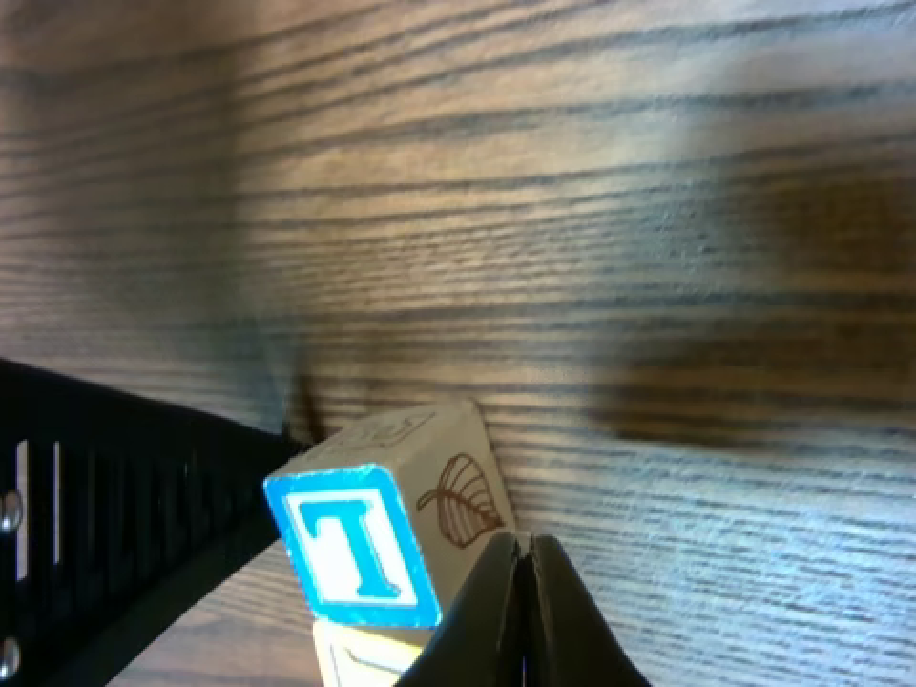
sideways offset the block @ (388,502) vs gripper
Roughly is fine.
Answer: Left: 0.02 metres
